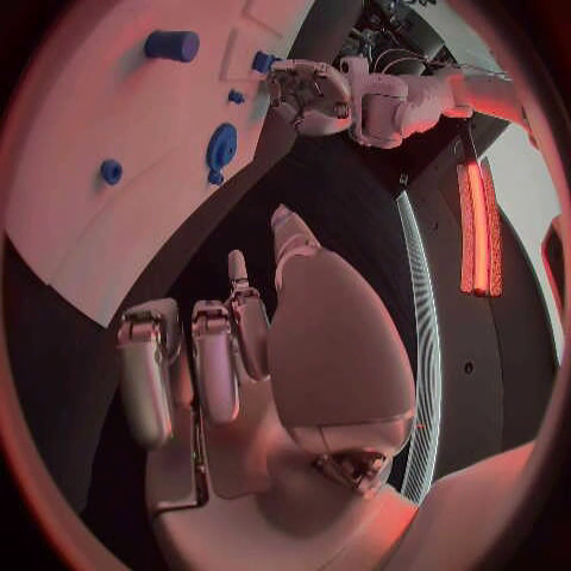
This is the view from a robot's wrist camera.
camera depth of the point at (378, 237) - 138.8 cm
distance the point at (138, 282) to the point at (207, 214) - 18.0 cm
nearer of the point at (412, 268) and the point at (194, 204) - the point at (194, 204)
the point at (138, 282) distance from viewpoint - 17.7 cm
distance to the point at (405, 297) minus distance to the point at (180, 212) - 105.0 cm
